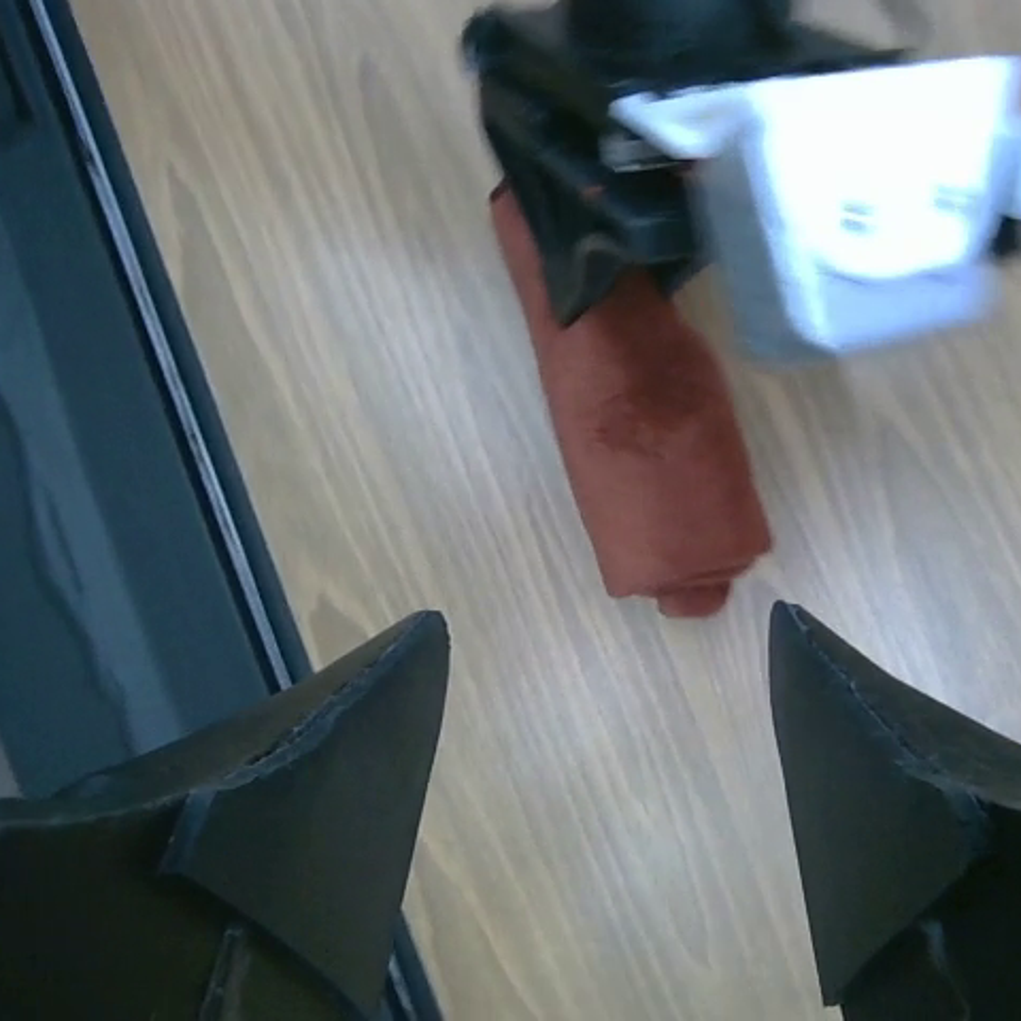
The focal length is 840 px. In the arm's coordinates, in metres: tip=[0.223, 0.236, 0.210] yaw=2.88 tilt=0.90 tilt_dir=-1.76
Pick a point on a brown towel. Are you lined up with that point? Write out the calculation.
Brown towel: at (639, 398)
Going straight down, the gripper lands at: (657, 586)
Error right in the picture ≈ -0.006 m
Error up in the picture ≈ 0.061 m
Picture right, in the arm's axes = (cos(yaw), sin(yaw)) = (cos(2.88), sin(2.88)) = (-0.966, 0.259)
Picture up, in the arm's axes = (-sin(yaw), cos(yaw)) = (-0.259, -0.966)
Move = error right × picture right + error up × picture up = -0.006 × (-0.966, 0.259) + 0.061 × (-0.259, -0.966) = (-0.010, -0.060) m
Target = tip + move = (0.223, 0.236) + (-0.010, -0.060) = (0.213, 0.176) m
Distance to move = √((-0.010)² + (-0.060)²) = 0.061 m
Lined up (within 0.02 m)? 0.061 ≥ 0.02, so no
